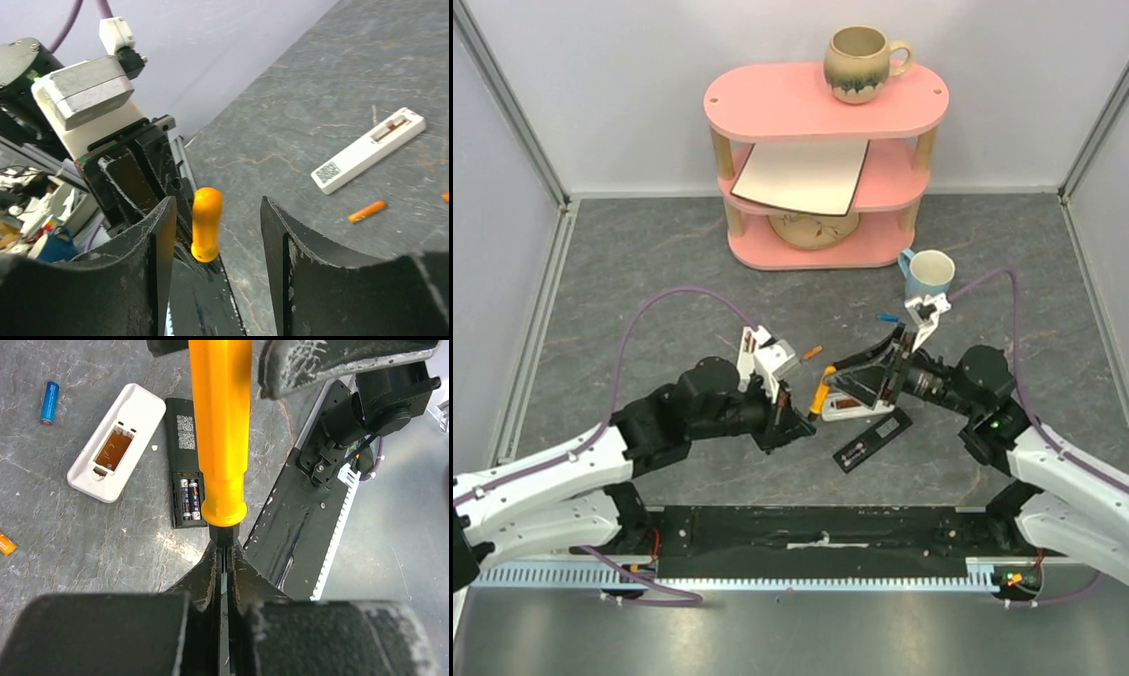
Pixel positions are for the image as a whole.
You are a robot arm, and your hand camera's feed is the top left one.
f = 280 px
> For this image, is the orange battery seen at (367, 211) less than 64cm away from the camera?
Yes
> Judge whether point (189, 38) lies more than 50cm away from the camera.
Yes
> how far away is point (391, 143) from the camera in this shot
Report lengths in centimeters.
Around 34cm.
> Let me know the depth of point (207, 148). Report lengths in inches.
Roughly 26in.
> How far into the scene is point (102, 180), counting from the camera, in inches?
I'd say 8in.
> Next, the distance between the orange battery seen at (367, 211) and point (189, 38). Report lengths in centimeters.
57cm or so.
